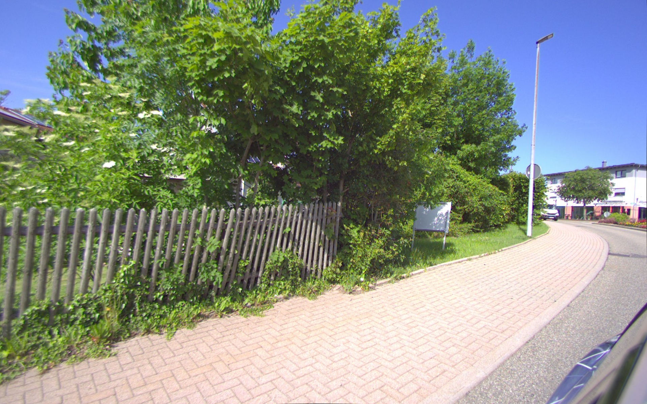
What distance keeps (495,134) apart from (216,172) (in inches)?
499

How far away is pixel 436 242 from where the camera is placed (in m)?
10.1

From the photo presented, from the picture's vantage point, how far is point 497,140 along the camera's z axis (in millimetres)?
13670

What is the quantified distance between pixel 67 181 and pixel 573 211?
79121 mm

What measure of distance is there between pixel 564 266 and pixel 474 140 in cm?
849

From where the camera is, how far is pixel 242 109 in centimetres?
375

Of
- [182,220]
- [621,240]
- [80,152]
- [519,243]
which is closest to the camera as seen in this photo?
[182,220]

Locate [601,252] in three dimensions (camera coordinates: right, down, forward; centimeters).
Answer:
(865, 161, 1026)

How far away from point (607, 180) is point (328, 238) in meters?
65.1

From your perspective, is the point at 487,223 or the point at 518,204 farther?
the point at 518,204

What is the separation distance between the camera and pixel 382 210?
6.10 m

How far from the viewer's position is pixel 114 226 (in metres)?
3.20

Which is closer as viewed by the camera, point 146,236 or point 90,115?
point 146,236

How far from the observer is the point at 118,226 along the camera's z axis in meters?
3.20

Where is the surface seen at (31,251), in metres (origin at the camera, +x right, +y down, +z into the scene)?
(-2.47, 0.44, 2.87)

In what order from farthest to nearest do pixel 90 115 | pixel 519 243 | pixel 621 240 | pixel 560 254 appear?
pixel 621 240 → pixel 519 243 → pixel 560 254 → pixel 90 115

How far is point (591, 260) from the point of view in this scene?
8.57 m

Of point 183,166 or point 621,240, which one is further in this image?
point 621,240

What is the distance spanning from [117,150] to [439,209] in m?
7.53

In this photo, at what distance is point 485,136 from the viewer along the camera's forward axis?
47.6ft

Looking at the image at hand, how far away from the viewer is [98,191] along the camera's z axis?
3680 millimetres

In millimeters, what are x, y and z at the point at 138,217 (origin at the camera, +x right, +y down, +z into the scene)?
(-1993, 205, 3688)

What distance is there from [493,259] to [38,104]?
8.77 meters
